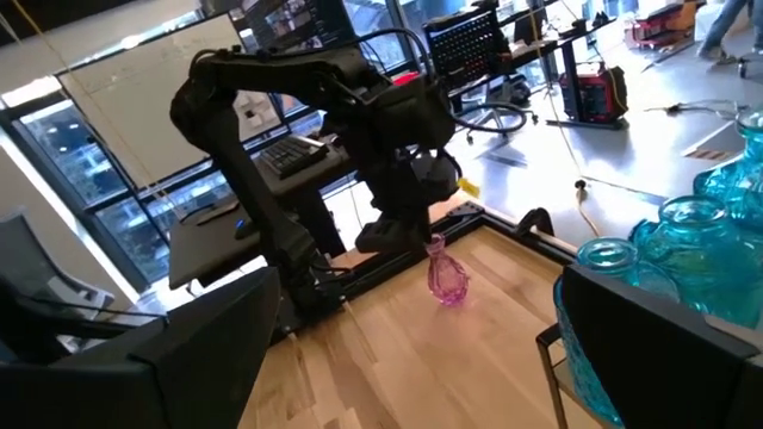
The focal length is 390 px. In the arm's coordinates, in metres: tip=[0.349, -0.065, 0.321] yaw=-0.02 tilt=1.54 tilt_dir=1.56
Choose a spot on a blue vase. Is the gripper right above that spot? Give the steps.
Blue vase: pixel (693, 244)
Going straight down, the gripper lands: below the picture
Error right in the picture ≈ 0.136 m
Error up in the picture ≈ 0.099 m
Picture right, in the arm's axes = (cos(yaw), sin(yaw)) = (cos(-0.02), sin(-0.02)) = (1.000, -0.020)
Picture up, in the arm's axes = (-sin(yaw), cos(yaw)) = (0.020, 1.000)
Move = error right × picture right + error up × picture up = 0.136 × (1.000, -0.020) + 0.099 × (0.020, 1.000) = (0.138, 0.096) m
New position = tip + move = (0.349, -0.065) + (0.138, 0.096) = (0.487, 0.031) m
Distance to move = √(0.138² + 0.096²) = 0.168 m
Lined up (within 0.02 m)? 0.168 ≥ 0.02, so no
